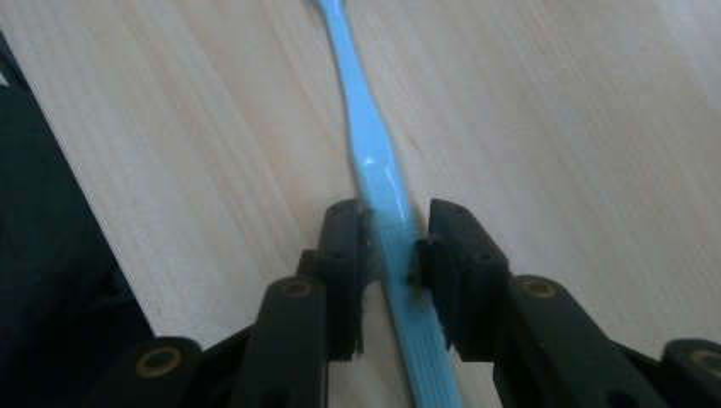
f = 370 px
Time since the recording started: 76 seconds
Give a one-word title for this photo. Grasping
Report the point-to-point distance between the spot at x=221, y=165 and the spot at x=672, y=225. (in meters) 0.149
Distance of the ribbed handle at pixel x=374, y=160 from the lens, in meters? 0.116
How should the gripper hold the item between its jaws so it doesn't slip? Close the jaws evenly on both sides of the handle and keep a firm but gentle grip.
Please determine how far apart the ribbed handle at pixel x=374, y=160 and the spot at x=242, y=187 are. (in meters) 0.042
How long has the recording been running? The recording has been running for 76 seconds.
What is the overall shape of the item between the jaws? Long and thin, with a narrow neck
